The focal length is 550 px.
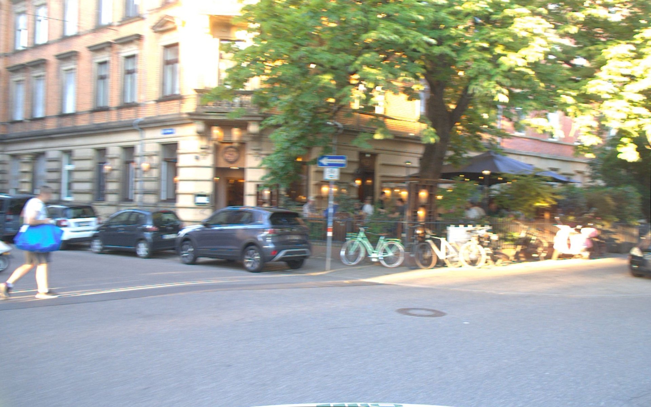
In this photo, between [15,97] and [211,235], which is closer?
[211,235]

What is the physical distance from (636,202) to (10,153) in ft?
98.2

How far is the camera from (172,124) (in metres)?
20.8

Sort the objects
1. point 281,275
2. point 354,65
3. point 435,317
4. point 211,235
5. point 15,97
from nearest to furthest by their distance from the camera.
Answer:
point 435,317 → point 354,65 → point 281,275 → point 211,235 → point 15,97

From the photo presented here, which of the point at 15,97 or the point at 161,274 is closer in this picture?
the point at 161,274

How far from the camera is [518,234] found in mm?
17503

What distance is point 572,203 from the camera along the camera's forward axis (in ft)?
72.0

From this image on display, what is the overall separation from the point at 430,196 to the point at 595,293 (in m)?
5.35

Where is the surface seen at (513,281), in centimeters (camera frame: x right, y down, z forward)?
(437, 186, 1311)

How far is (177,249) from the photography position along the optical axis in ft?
58.9

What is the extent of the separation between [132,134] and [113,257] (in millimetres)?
7622

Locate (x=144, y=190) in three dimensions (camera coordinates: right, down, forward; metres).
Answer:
(-7.47, -0.39, 22.00)

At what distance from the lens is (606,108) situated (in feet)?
40.6

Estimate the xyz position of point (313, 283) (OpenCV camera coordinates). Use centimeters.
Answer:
(-37, 169, 1172)

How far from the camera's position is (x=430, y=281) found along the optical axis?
12.8m

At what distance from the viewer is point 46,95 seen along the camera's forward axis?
26840mm

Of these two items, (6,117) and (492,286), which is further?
(6,117)

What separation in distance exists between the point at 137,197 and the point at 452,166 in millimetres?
12808

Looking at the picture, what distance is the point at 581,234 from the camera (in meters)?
18.7

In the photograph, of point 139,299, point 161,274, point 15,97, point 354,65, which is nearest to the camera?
point 139,299

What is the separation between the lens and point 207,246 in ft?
48.1

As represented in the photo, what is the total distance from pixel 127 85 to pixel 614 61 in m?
18.6

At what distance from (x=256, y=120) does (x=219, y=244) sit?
247 inches
